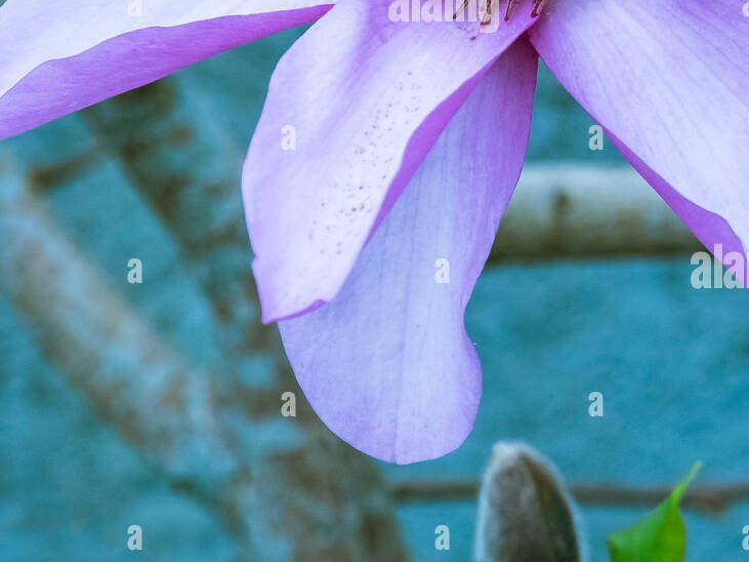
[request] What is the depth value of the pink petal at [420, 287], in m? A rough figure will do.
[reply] 0.25 m
